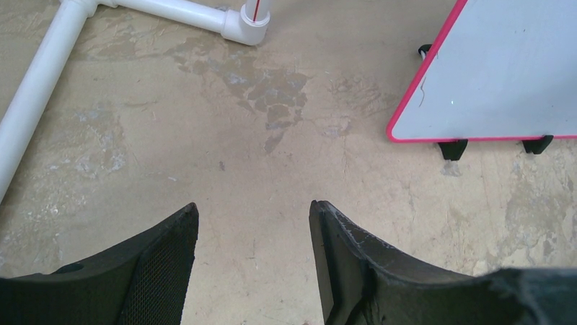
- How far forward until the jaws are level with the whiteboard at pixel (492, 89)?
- 19.6 centimetres
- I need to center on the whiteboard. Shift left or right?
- right
